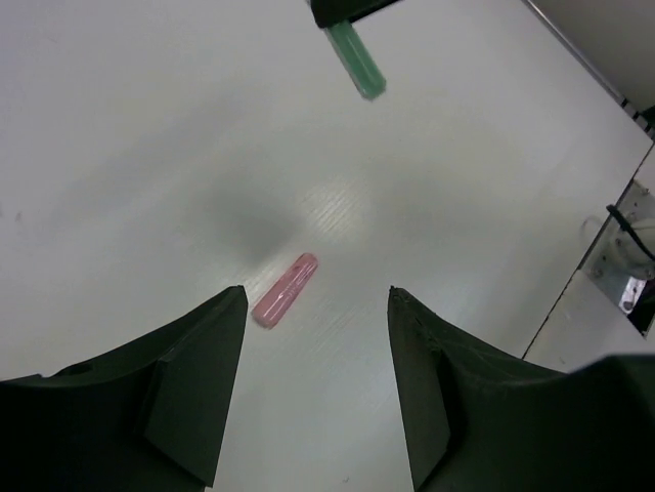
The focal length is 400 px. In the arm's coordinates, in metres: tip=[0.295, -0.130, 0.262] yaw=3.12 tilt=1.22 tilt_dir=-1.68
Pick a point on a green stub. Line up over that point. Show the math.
Green stub: at (349, 46)
Going straight down, the gripper lands at: (259, 352)
Gap right in the image ≈ 0.017 m
Gap up in the image ≈ 0.126 m
Image right, in the arm's axes = (cos(yaw), sin(yaw)) = (cos(3.12), sin(3.12)) = (-1.000, 0.022)
Image up, in the arm's axes = (-sin(yaw), cos(yaw)) = (-0.022, -1.000)
Move = gap right · image right + gap up · image up = 0.017 · (-1.000, 0.022) + 0.126 · (-0.022, -1.000) = (-0.020, -0.126) m
New position = tip + move = (0.295, -0.130) + (-0.020, -0.126) = (0.275, -0.256) m
Length of the move = √((-0.020)² + (-0.126)²) = 0.128 m
Lined up already (within 0.02 m)? 0.128 ≥ 0.02, so no
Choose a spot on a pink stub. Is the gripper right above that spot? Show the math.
Pink stub: at (278, 299)
Going straight down, the gripper lands at: (259, 352)
Gap right in the image ≈ 0.015 m
Gap up in the image ≈ 0.048 m
Image right, in the arm's axes = (cos(yaw), sin(yaw)) = (cos(3.12), sin(3.12)) = (-1.000, 0.022)
Image up, in the arm's axes = (-sin(yaw), cos(yaw)) = (-0.022, -1.000)
Move = gap right · image right + gap up · image up = 0.015 · (-1.000, 0.022) + 0.048 · (-0.022, -1.000) = (-0.016, -0.048) m
New position = tip + move = (0.295, -0.130) + (-0.016, -0.048) = (0.279, -0.178) m
Length of the move = √((-0.016)² + (-0.048)²) = 0.051 m
Lined up (within 0.02 m)? 0.051 ≥ 0.02, so no
